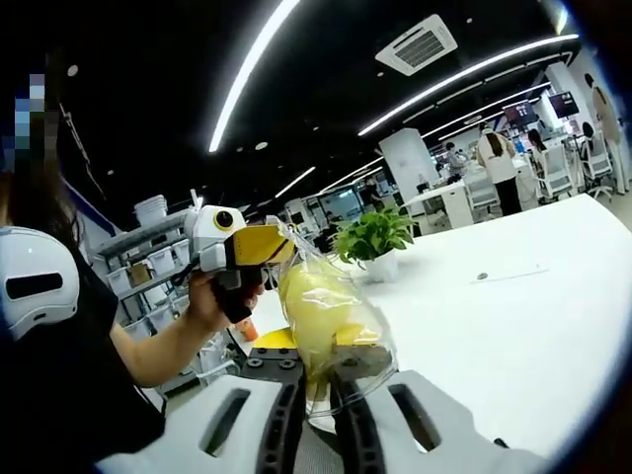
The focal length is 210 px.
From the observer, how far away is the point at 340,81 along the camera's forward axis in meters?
2.321

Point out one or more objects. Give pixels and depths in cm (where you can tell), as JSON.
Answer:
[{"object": "potted plant", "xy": [373, 239], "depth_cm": 78.9}, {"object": "table", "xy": [513, 326]}, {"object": "bagged block", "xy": [327, 319]}]

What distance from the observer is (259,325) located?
96.7 cm

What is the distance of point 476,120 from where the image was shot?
411.9 cm

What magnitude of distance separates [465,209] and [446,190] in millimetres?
421

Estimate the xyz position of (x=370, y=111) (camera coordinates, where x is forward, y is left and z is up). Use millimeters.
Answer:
(3505, -1046, 2410)

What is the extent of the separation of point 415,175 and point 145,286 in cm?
609.1

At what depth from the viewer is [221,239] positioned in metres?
0.220

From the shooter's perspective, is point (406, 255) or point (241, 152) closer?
point (406, 255)

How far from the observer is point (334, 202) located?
5.685m

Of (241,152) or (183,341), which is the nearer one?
(183,341)

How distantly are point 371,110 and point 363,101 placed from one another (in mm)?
478

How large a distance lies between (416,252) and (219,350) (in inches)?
50.78

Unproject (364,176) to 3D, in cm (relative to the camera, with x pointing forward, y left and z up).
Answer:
(576.5, -136.3, 164.9)

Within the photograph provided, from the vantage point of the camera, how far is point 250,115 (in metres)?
2.422

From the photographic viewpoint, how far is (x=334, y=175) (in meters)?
5.991

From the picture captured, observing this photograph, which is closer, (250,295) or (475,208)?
(250,295)

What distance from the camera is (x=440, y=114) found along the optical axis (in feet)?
14.600
